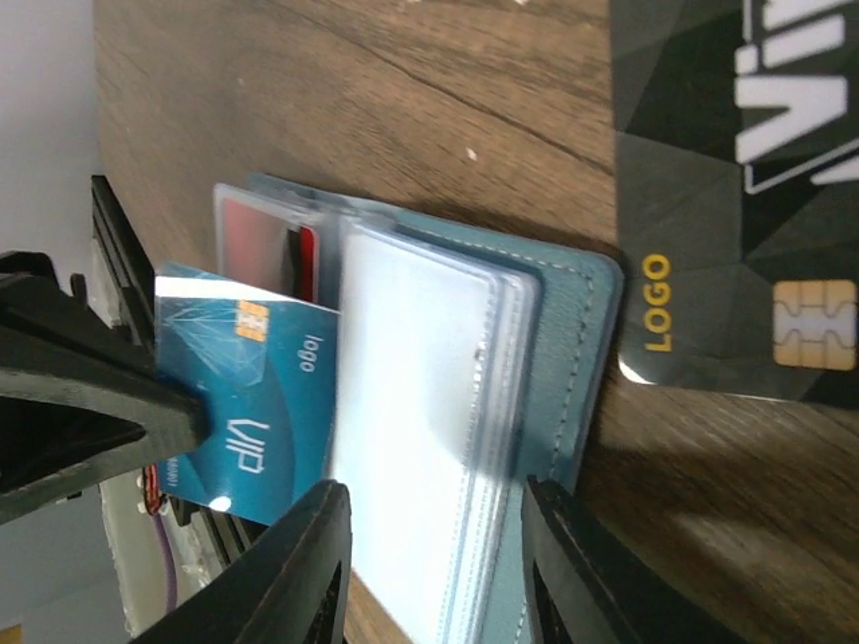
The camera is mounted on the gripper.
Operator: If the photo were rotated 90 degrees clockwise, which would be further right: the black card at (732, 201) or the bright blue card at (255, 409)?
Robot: the black card
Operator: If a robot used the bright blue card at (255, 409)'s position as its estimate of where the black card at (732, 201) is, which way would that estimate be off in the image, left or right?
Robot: left
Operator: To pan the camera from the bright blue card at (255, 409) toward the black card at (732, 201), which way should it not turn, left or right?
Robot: left
